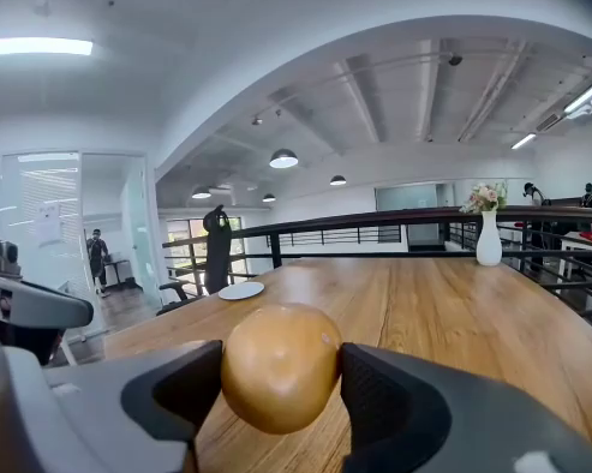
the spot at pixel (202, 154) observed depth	4.67 metres
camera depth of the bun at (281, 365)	0.07 metres
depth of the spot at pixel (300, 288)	0.57 metres
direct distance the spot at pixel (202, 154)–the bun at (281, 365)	5.87 metres
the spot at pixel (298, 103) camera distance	3.62 metres
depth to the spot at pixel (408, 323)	0.30 metres
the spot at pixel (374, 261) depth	0.83 metres
